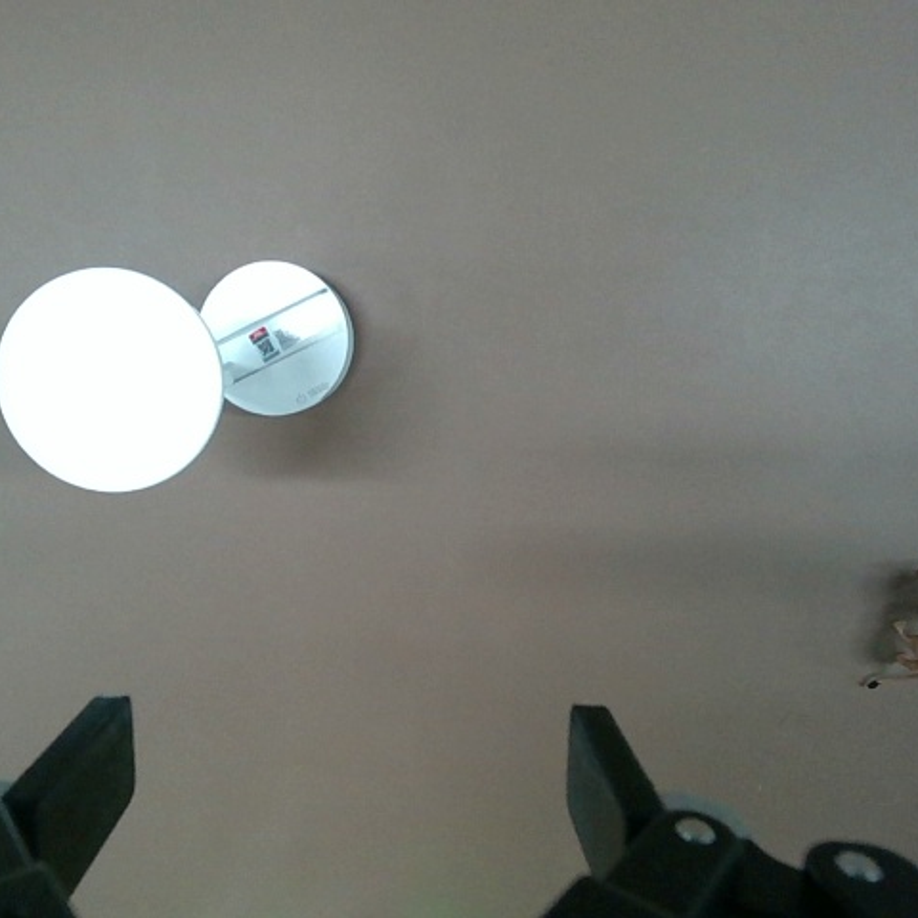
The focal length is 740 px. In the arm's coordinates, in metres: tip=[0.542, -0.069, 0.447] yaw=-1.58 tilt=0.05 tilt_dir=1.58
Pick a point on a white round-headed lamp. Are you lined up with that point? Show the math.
White round-headed lamp: pixel (109, 368)
Spot straight below the gripper: (413, 493)
Offset right in the image: about -0.150 m
Offset up in the image: about 0.097 m
Image right, in the arm's axes = (cos(yaw), sin(yaw)) = (cos(-1.58), sin(-1.58)) = (-0.009, -1.000)
Image up, in the arm's axes = (-sin(yaw), cos(yaw)) = (1.000, -0.009)
Move = offset right * image right + offset up * image up = -0.150 * (-0.009, -1.000) + 0.097 * (1.000, -0.009) = (0.098, 0.149) m
Target = tip + move = (0.542, -0.069) + (0.098, 0.149) = (0.640, 0.080) m
Distance to move = sqrt(0.098^2 + 0.149^2) = 0.178 m
Lined up (within 0.02 m)? 0.178 >= 0.02, so no
